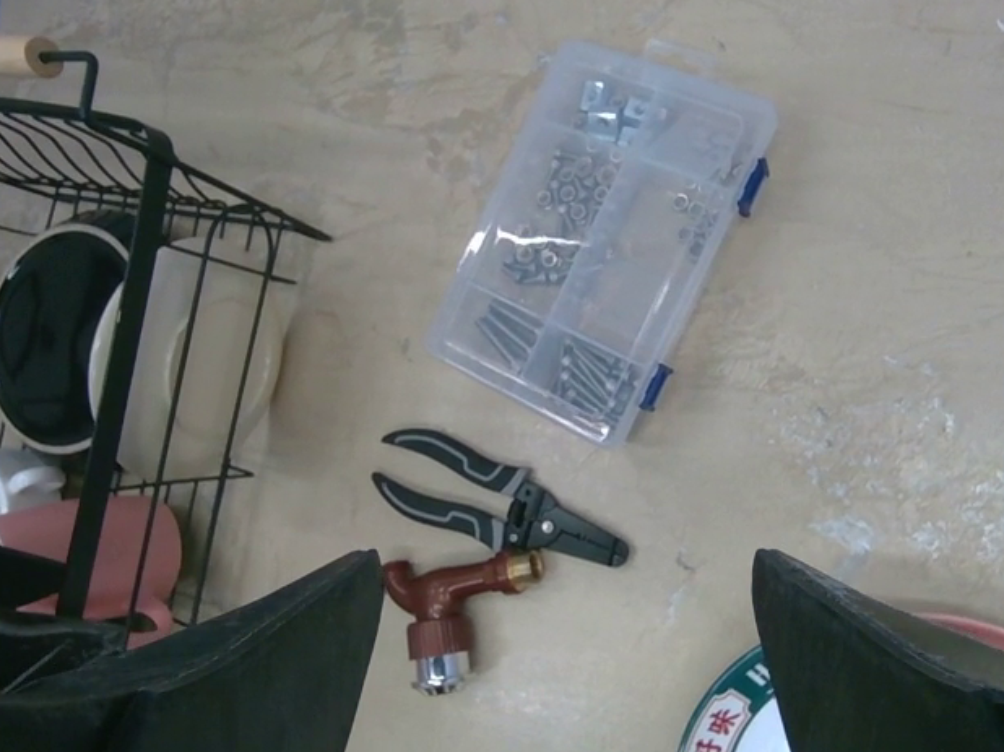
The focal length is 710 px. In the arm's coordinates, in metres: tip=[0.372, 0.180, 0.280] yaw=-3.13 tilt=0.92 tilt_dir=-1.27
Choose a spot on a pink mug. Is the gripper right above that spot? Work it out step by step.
Pink mug: pixel (31, 530)
Spot straight below the gripper: (733, 508)
Offset right in the image ≈ -0.400 m
Offset up in the image ≈ -0.011 m
Image right, in the arm's axes = (cos(yaw), sin(yaw)) = (cos(-3.13), sin(-3.13)) = (-1.000, -0.012)
Image up, in the arm's axes = (-sin(yaw), cos(yaw)) = (0.012, -1.000)
Move = offset right · image right + offset up · image up = -0.400 · (-1.000, -0.012) + (-0.011) · (0.012, -1.000) = (0.400, 0.016) m
Goal = tip + move = (0.372, 0.180) + (0.400, 0.016) = (0.772, 0.196) m
Distance to move = √(0.400² + 0.016²) = 0.400 m
Lined up (within 0.02 m)? 0.400 ≥ 0.02, so no
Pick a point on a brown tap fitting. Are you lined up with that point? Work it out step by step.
Brown tap fitting: pixel (429, 595)
Spot straight below the gripper: (733, 508)
Offset right in the image ≈ -0.180 m
Offset up in the image ≈ -0.051 m
Image right, in the arm's axes = (cos(yaw), sin(yaw)) = (cos(-3.13), sin(-3.13)) = (-1.000, -0.012)
Image up, in the arm's axes = (-sin(yaw), cos(yaw)) = (0.012, -1.000)
Move = offset right · image right + offset up · image up = -0.180 · (-1.000, -0.012) + (-0.051) · (0.012, -1.000) = (0.179, 0.053) m
Goal = tip + move = (0.372, 0.180) + (0.179, 0.053) = (0.551, 0.233) m
Distance to move = √(0.179² + 0.053²) = 0.187 m
Lined up (within 0.02 m)? 0.187 ≥ 0.02, so no
